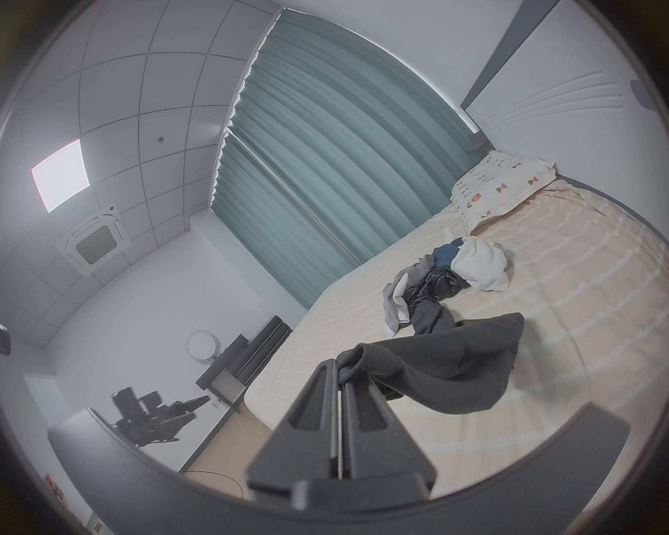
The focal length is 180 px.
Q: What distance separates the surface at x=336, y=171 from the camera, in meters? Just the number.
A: 1.67
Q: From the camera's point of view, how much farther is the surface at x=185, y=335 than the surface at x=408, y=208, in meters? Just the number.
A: 0.69
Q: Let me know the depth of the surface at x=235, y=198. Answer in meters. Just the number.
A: 2.55
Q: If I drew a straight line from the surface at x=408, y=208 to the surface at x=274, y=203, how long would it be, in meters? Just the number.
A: 1.67
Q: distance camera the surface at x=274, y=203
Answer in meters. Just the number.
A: 2.26
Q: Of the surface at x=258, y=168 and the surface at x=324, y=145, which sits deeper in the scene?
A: surface at x=258, y=168
